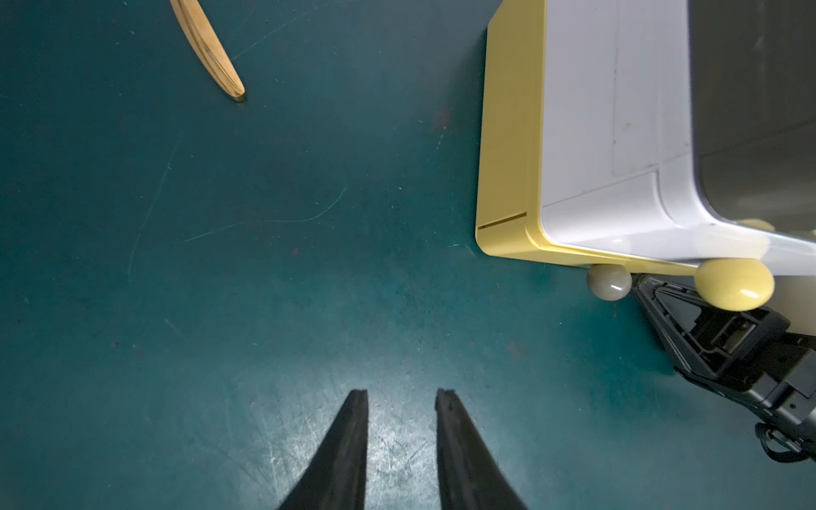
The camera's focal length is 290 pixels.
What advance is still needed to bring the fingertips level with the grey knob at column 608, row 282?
12.2cm.

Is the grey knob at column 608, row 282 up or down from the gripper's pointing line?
Down.

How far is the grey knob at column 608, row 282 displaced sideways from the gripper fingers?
Right by 15.7cm.

